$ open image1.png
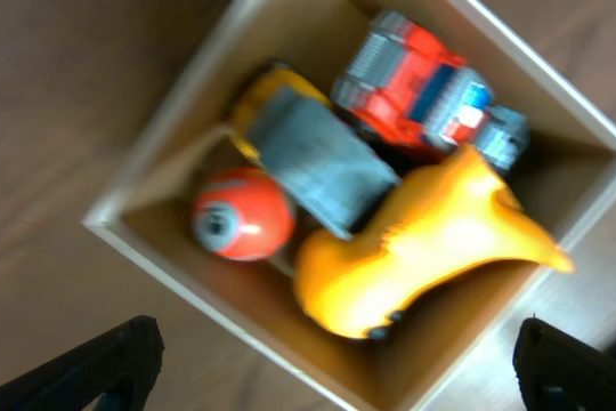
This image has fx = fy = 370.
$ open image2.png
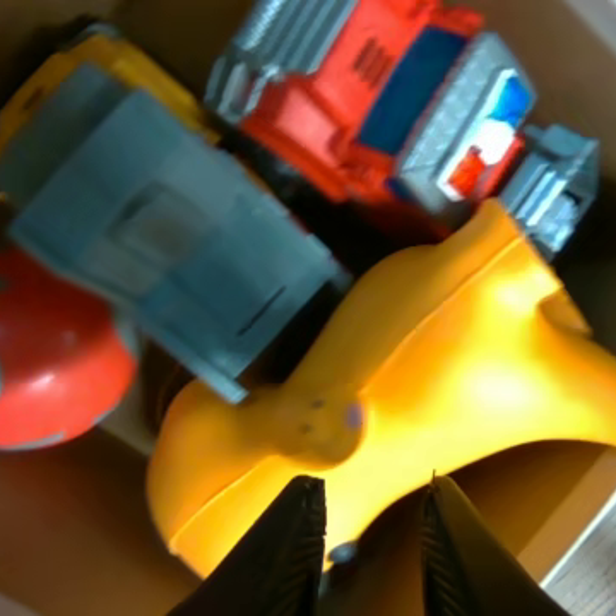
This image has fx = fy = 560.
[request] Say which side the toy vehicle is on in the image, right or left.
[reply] left
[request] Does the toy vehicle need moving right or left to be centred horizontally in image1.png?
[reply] left
